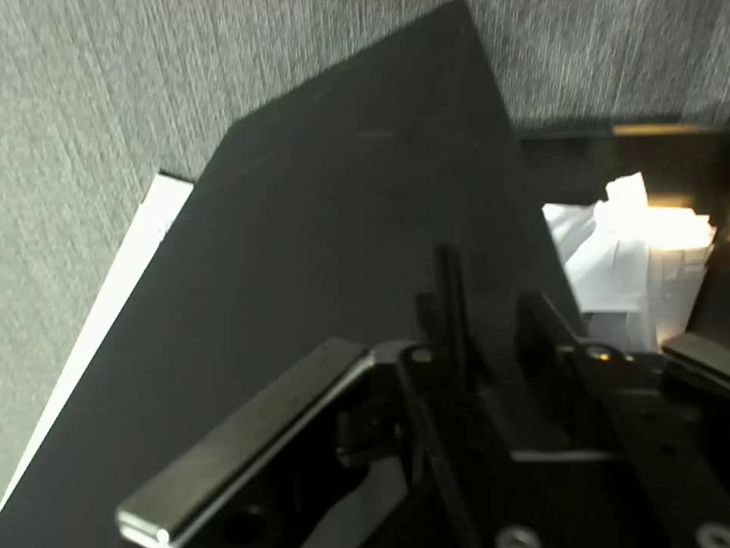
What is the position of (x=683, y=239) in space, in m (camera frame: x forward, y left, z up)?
(0.693, -0.404, 0.044)

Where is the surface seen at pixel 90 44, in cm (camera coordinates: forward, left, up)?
(78.1, 37.4, 31.4)

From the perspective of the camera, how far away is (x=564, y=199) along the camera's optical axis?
27.55 inches

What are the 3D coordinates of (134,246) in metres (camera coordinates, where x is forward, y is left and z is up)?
(0.944, 0.381, 0.045)

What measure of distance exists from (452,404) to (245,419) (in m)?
0.038

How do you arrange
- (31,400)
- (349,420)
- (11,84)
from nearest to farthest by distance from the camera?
(349,420) < (11,84) < (31,400)

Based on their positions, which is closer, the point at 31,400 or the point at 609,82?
the point at 609,82

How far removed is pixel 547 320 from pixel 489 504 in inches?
3.12

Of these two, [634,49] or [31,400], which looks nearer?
[634,49]

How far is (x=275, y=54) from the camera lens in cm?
76.8

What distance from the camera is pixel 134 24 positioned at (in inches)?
29.97

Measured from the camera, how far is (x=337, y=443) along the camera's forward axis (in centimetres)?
10.9

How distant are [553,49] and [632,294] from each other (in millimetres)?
335

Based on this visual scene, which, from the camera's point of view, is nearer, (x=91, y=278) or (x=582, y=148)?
(x=582, y=148)

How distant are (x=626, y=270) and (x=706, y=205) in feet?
0.417

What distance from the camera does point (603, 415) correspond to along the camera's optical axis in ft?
0.313

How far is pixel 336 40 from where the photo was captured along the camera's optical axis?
0.750 meters

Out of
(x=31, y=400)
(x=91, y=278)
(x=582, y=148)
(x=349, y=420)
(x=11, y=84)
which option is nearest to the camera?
(x=349, y=420)

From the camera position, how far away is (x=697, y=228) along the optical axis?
0.690 m

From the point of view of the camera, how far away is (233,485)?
8.8 cm

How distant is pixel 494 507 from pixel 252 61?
79.3 cm

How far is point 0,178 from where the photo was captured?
35.95 inches

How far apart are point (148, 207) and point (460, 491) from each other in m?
0.919
